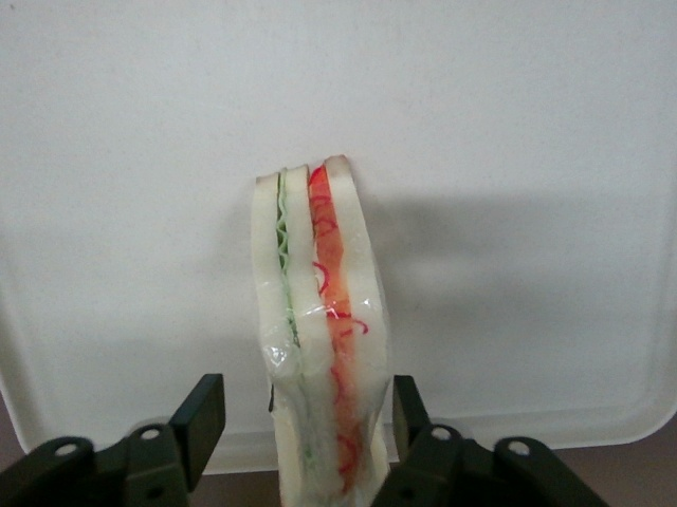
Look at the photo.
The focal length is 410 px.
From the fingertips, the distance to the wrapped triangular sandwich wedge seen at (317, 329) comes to 3.2 cm.
